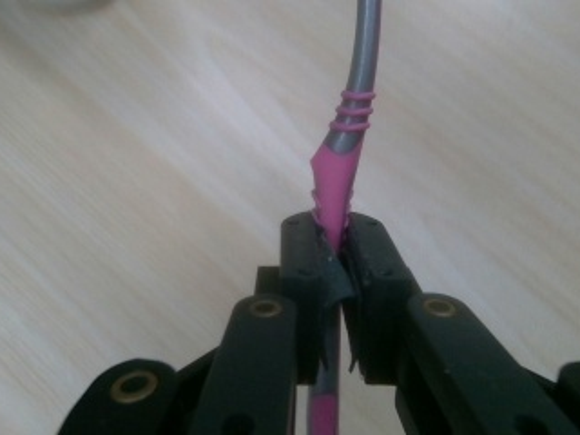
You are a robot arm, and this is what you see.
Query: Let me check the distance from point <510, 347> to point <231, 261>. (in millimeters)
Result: 138 mm or so.
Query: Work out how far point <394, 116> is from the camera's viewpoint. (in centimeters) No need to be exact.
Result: Point <394, 116> sits about 20 cm away.
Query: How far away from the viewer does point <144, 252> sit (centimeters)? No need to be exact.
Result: Somewhere near 19 cm.
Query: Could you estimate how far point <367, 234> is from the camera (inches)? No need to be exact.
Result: About 4 in.
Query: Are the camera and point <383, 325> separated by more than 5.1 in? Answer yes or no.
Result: No.
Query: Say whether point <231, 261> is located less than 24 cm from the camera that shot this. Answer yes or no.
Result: Yes.
